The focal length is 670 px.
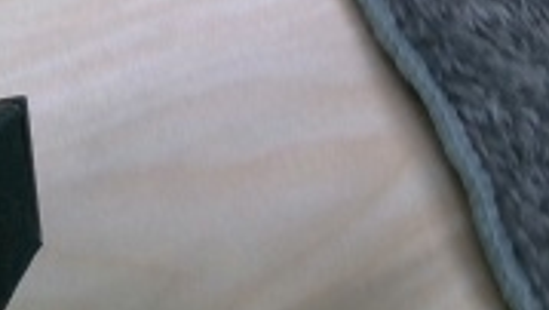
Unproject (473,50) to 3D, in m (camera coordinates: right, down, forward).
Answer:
(0.047, -0.025, 0.155)

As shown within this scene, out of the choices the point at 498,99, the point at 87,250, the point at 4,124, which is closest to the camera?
the point at 4,124

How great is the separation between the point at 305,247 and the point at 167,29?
5.6 cm

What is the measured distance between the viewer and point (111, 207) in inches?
5.24

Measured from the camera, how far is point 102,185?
5.28 inches

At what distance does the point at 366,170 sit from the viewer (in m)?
0.14

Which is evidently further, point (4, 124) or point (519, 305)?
point (519, 305)

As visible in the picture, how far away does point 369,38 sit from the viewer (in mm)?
153

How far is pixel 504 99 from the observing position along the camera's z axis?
0.15m

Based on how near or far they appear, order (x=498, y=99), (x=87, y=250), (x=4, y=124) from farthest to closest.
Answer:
(x=498, y=99), (x=87, y=250), (x=4, y=124)

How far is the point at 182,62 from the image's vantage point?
145 millimetres

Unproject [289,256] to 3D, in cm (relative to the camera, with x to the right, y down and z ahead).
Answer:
(0.3, 2.0, 13.5)

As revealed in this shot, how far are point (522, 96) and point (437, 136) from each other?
24 millimetres

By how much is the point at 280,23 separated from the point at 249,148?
0.03 m

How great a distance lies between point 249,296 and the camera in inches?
5.17

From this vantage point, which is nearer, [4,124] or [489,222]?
[4,124]

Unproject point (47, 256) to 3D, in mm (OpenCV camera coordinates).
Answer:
(-43, 19, 128)

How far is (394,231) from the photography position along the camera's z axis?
0.457 ft

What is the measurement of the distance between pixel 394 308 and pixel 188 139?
53mm

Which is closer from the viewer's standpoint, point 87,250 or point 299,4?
point 87,250

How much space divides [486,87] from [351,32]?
0.110 ft

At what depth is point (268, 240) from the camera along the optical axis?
13.5 centimetres
